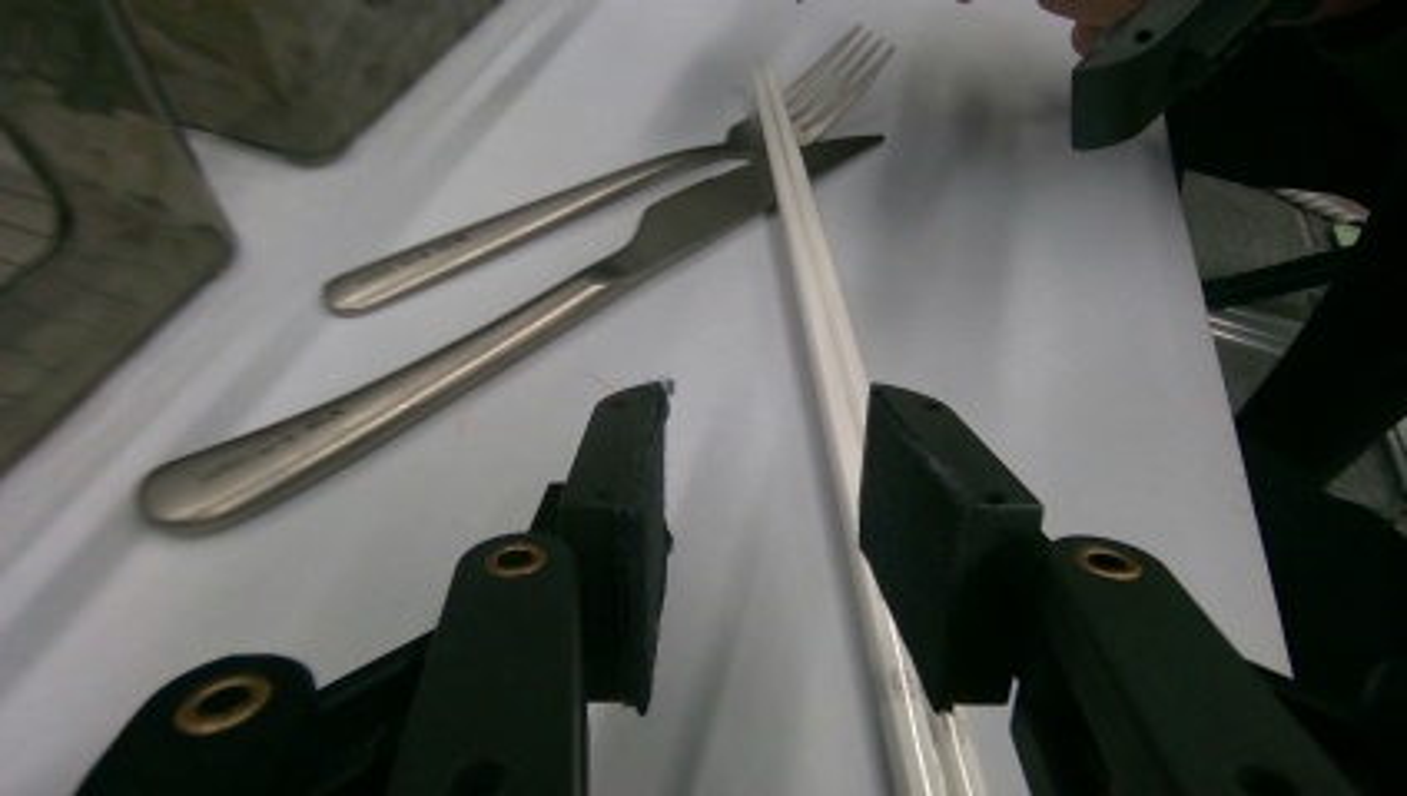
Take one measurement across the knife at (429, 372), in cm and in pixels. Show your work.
Real size ≈ 17.4 cm
Opposite edges: (152, 520), (770, 191)
Size in pixels = sqrt((770 - 152)^2 + (520 - 191)^2) = 700 px
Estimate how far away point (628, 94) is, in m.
0.245
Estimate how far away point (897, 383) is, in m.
0.185
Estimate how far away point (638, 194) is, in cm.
21.6
